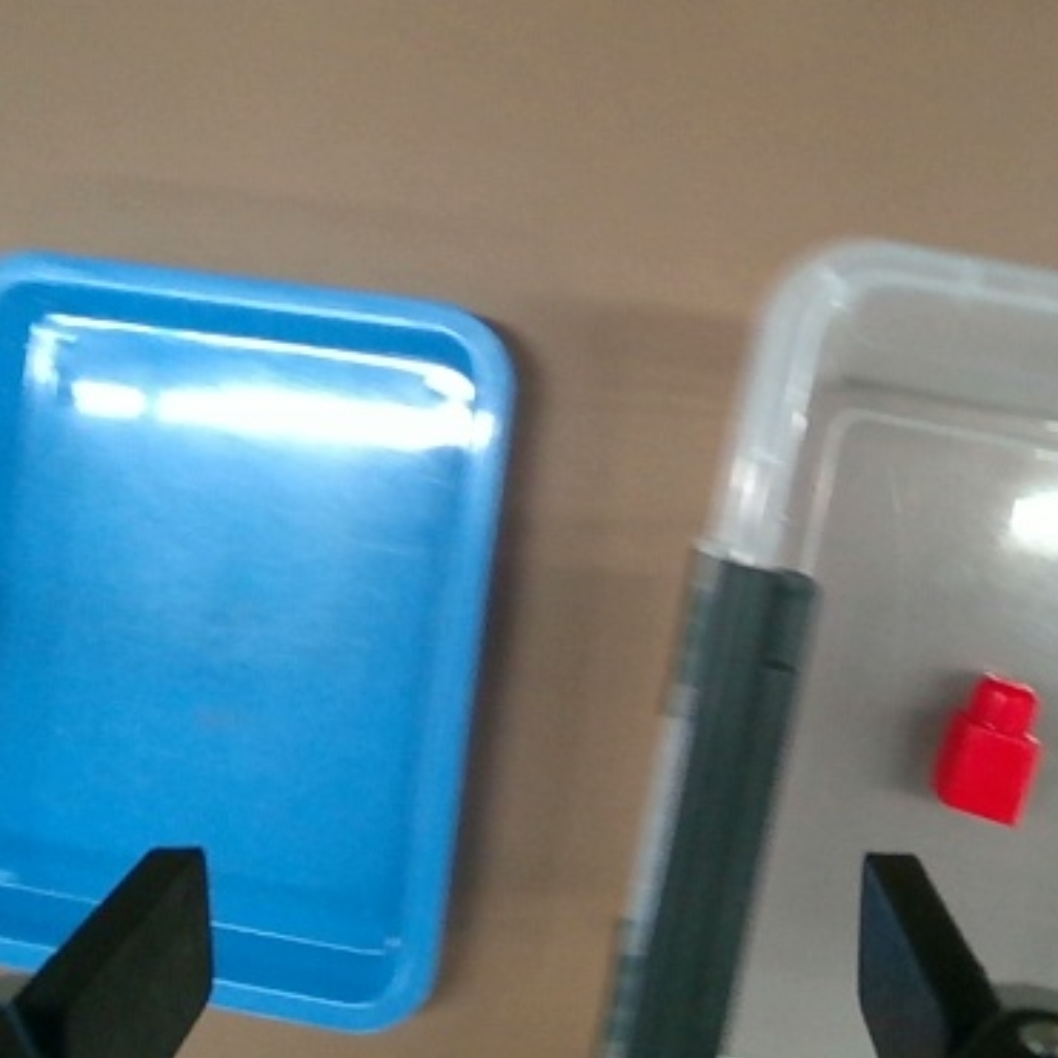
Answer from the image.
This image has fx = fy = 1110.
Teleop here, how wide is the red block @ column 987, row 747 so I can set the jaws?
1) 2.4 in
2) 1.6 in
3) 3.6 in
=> 2
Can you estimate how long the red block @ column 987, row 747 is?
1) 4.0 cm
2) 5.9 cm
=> 2
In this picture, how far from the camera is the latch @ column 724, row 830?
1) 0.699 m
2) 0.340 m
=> 2
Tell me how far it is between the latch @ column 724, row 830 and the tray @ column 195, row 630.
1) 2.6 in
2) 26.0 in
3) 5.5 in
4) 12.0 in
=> 4
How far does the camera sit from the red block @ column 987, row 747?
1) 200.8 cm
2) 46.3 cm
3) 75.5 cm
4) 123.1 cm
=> 2
